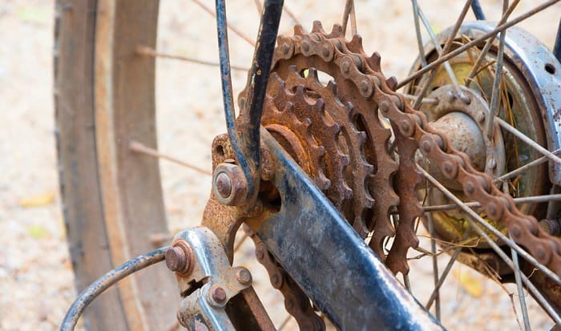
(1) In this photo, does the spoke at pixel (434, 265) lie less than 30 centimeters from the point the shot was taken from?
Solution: No.
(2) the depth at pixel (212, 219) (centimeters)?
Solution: 55.3
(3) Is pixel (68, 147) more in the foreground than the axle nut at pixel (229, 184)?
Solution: No.
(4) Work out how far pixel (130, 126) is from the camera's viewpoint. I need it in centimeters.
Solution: 74.5
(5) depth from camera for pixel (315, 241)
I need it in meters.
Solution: 0.512
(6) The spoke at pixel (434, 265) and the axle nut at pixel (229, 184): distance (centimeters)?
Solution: 14.8
